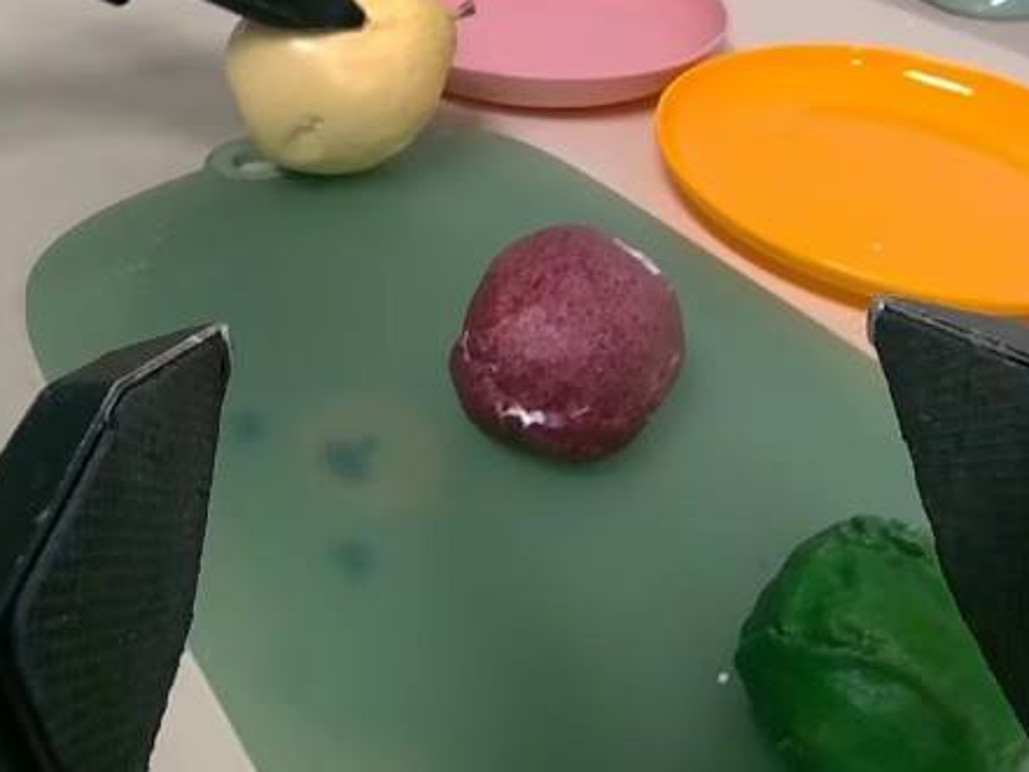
<question>Could the gripper sweep through the whole right half of the photo and hit the orange-yellow plate at (x=880, y=171)?</question>
<answer>yes</answer>
<question>Which has less clearance from the photo's top edge, the fruit at (x=330, y=101) or the speckled dark red-purple ball?</question>
<answer>the fruit</answer>
<question>If each object's y is its pixel distance from the top edge of the image, which is farther from zero, the speckled dark red-purple ball or the fruit at (x=330, y=101)?</question>
<answer>the speckled dark red-purple ball</answer>
<question>Which of the fruit at (x=330, y=101) or the speckled dark red-purple ball does not have the other one to its right, from the camera's view?</question>
<answer>the speckled dark red-purple ball</answer>
<question>Exchanging the fruit at (x=330, y=101) with the speckled dark red-purple ball, does the speckled dark red-purple ball travel toward the image's right or left side?</question>
<answer>left</answer>
